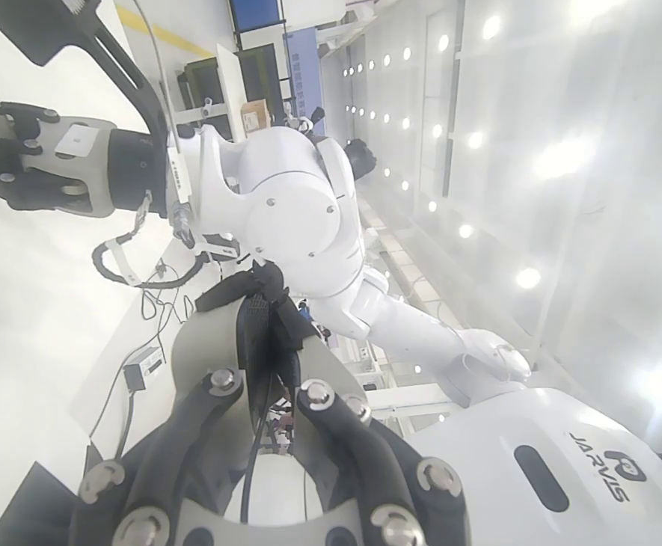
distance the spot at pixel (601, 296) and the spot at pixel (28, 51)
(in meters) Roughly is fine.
4.90 m or so.
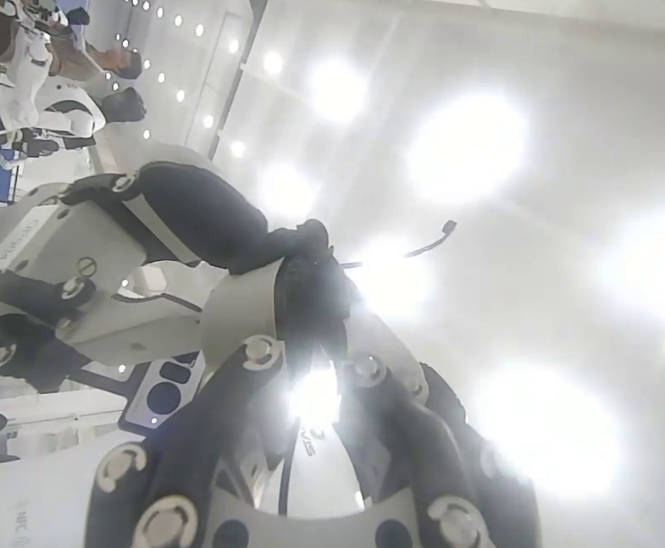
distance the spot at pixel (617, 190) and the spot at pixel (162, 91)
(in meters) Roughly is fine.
6.80 m or so.
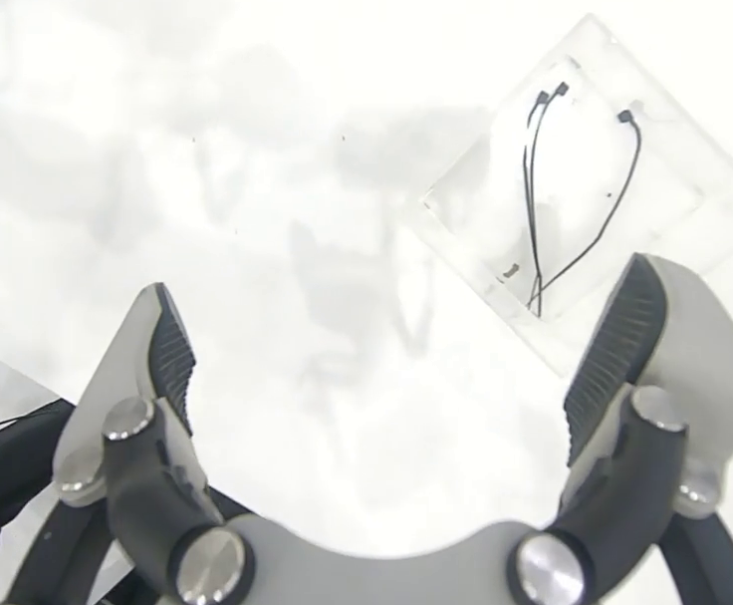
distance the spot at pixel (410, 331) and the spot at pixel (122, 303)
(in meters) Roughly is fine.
0.17 m or so.
